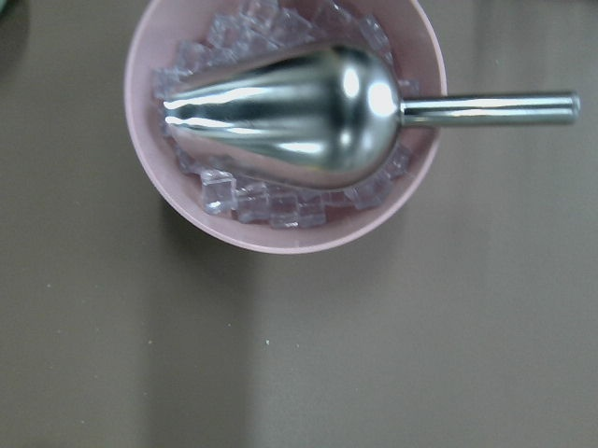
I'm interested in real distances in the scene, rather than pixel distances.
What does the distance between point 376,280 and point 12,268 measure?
0.308 metres

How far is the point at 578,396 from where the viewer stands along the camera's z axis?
360 mm

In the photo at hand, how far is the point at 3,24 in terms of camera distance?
37.0 cm

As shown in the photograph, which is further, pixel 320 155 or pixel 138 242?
pixel 138 242

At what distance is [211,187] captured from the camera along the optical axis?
302mm

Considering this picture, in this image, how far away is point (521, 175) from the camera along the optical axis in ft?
1.197

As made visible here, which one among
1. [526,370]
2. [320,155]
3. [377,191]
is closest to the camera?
[320,155]

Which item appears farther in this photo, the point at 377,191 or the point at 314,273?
the point at 314,273

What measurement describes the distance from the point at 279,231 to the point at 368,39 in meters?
0.150

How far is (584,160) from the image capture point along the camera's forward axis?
365 mm

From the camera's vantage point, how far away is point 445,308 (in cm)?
36.3

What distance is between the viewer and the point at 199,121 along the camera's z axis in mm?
280

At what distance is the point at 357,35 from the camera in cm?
30.7

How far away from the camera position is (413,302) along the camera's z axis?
363 millimetres

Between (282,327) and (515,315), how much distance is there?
195 millimetres

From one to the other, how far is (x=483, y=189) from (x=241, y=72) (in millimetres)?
223

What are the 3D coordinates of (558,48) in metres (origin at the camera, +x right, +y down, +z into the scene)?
(0.220, -0.149, 0.366)

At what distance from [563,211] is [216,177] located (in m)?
0.289

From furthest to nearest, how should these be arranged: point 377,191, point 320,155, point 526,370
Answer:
1. point 526,370
2. point 377,191
3. point 320,155

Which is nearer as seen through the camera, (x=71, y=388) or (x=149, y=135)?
(x=149, y=135)

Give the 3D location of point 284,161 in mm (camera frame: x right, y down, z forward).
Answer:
(-10, -39, 279)

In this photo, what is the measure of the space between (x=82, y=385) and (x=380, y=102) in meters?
0.329

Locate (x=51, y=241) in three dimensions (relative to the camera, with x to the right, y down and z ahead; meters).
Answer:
(-0.211, 0.016, 0.366)
